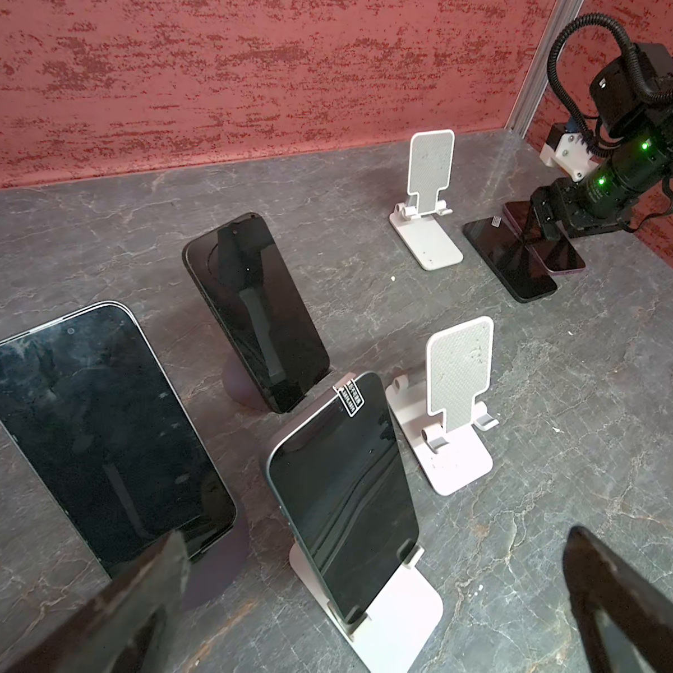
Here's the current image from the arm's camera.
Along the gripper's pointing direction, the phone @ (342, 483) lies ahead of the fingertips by eight centimetres.
